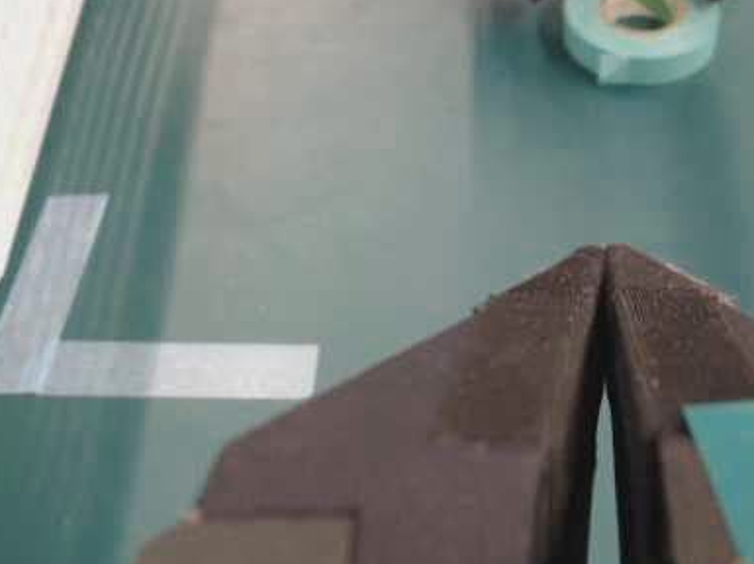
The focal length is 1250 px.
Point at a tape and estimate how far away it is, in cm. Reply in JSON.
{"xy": [643, 22], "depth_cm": 43.4}
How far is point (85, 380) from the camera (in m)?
0.323
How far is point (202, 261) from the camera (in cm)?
35.3
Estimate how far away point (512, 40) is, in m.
0.426
